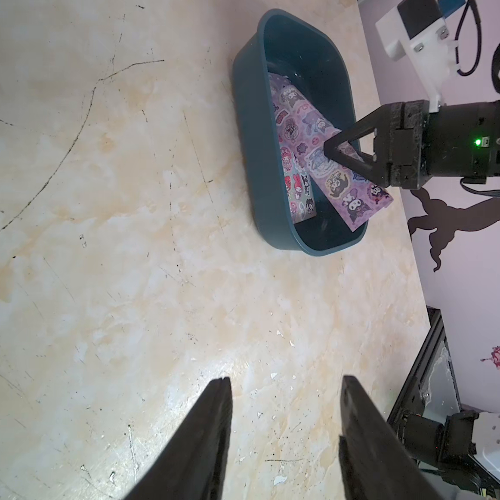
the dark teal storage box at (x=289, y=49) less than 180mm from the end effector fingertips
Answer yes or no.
no
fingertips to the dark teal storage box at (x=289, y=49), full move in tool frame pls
right: 13mm, then up: 115mm, then forward: 350mm
